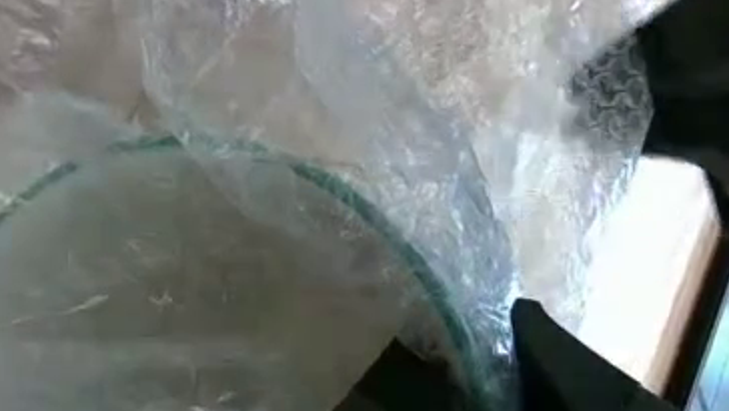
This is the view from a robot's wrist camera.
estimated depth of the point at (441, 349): 8.2cm
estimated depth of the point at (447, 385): 7.5cm
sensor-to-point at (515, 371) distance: 8.4cm
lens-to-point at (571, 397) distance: 6.8cm
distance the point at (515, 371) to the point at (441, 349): 1.1cm
